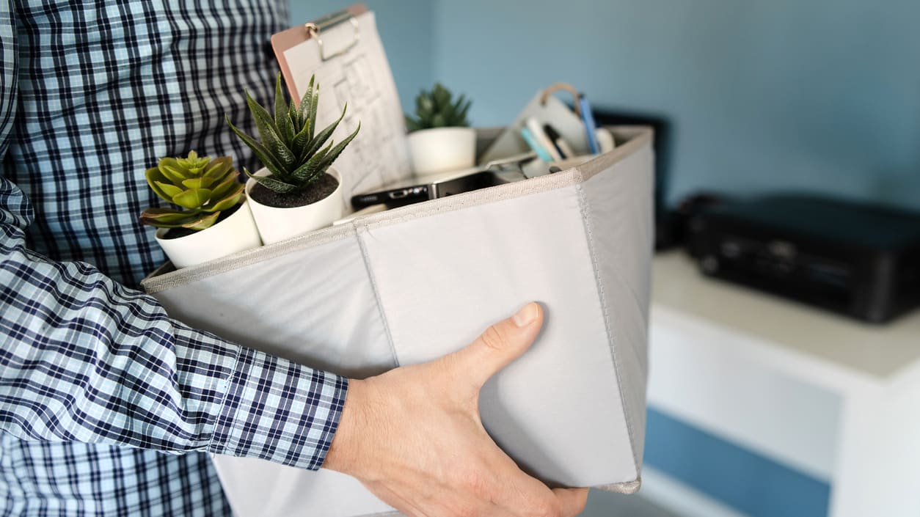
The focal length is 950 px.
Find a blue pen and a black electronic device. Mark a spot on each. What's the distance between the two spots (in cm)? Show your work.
Blue pen: at (589, 123), depth ≈ 83.3 cm
Black electronic device: at (428, 188), depth ≈ 69.7 cm
Gap in the image plane ≈ 15.1 cm
Depth gap = 83.3 − 69.7 = 13.6 cm
Distance = √(gap in the image plane² + depth gap²) = √(15.1² + 13.6²) = 20.3 cm
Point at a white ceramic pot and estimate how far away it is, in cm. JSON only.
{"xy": [213, 240], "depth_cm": 64.9}
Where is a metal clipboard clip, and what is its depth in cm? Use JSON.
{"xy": [330, 24], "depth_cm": 76.4}
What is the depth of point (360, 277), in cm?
65.4
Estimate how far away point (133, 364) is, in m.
0.622
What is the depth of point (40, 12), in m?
0.676
